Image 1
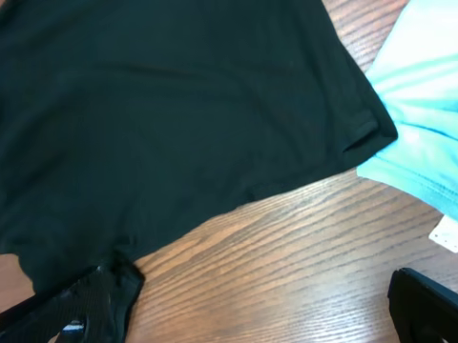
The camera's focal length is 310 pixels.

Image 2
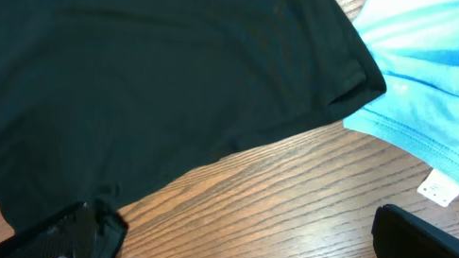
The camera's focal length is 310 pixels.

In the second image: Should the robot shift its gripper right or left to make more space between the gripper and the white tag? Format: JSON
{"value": "left"}
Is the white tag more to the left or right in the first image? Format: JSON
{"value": "right"}
